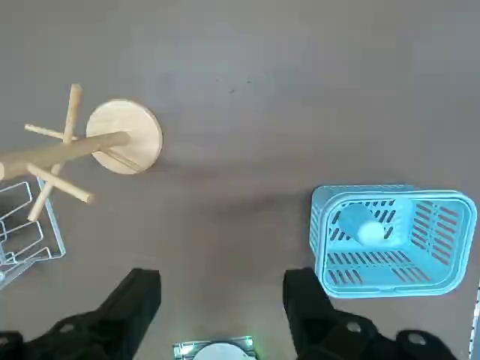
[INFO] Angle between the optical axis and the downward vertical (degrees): 14
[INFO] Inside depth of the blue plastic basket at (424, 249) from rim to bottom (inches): 6.0
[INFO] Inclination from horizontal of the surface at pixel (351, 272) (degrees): 87
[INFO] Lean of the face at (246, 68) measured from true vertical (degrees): 90
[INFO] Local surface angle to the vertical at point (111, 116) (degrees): 89
